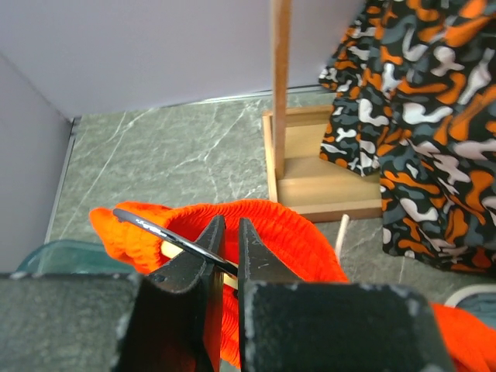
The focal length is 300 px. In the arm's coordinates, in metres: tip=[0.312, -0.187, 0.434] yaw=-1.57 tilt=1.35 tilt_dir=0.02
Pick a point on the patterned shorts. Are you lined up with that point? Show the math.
Patterned shorts: at (408, 73)
Where the gripper would land, going straight down: (257, 309)
Error right in the image ≈ 0.196 m
Error up in the image ≈ 0.249 m
Image right, in the arm's axes = (cos(yaw), sin(yaw)) = (cos(-1.57), sin(-1.57)) = (0.001, -1.000)
Image up, in the arm's axes = (-sin(yaw), cos(yaw)) = (1.000, 0.001)
Move = error right * image right + error up * image up = 0.196 * (0.001, -1.000) + 0.249 * (1.000, 0.001) = (0.249, -0.196) m
Target = tip + move = (0.312, -0.187) + (0.249, -0.196) = (0.561, -0.383) m
Length of the move = sqrt(0.249^2 + (-0.196)^2) = 0.317 m
Lined up (within 0.02 m)? 0.317 >= 0.02, so no
